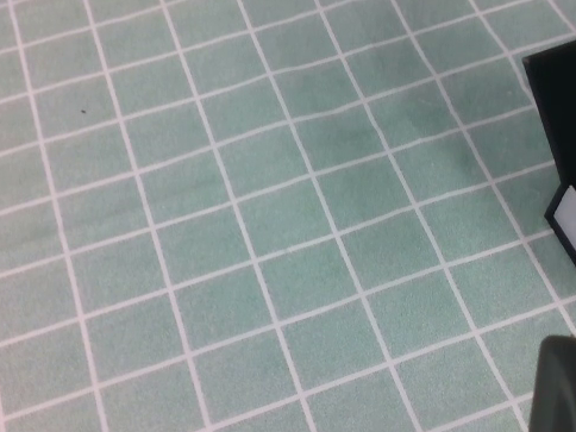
I want to know how far the surface at <126, 323> is from the camera.
Answer:
15.0 inches
What's the camera's distance to the surface at <75, 177>?
Answer:
16.9 inches
What's the range from the camera to the surface at <552, 191>?
Answer:
15.6 inches
What is the depth value of the surface at <223, 326>?
Answer:
14.7 inches
Tell me how far into the scene the surface at <162, 384> sits, measured from the camera.
Answer:
14.3 inches
Camera-to-surface at <192, 208> range?
Answer:
16.2 inches
